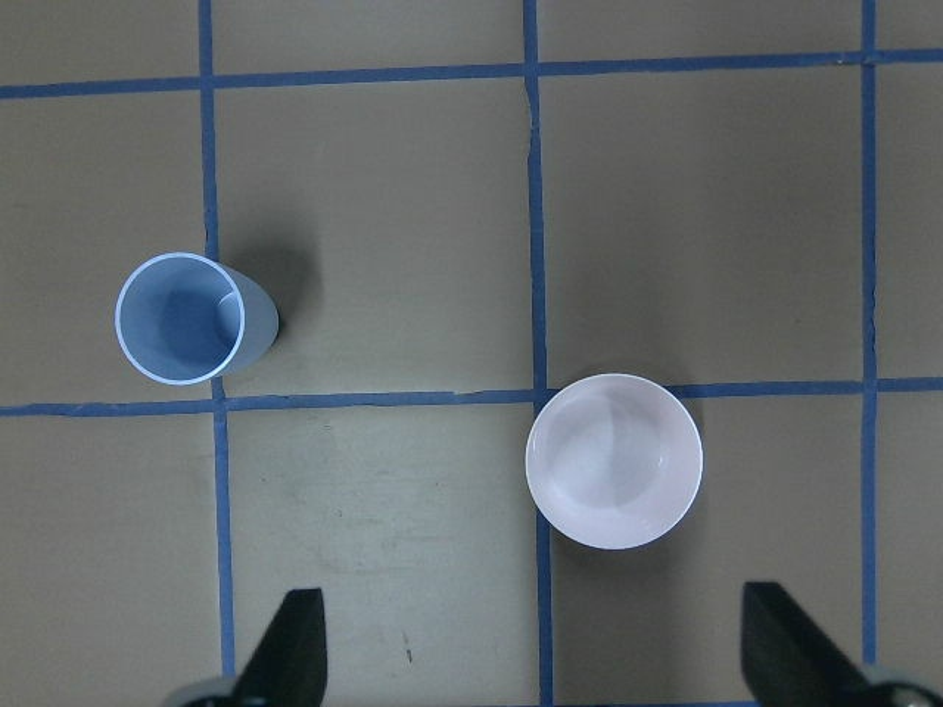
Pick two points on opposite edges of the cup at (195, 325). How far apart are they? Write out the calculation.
Physical span ~ 9.2 cm
Endpoints: (121, 288), (258, 357)
Apparent span = sqrt((258 - 121)**2 + (357 - 288)**2) = 153 px
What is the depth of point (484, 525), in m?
0.51
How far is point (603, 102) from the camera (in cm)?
49.7
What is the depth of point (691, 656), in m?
0.51
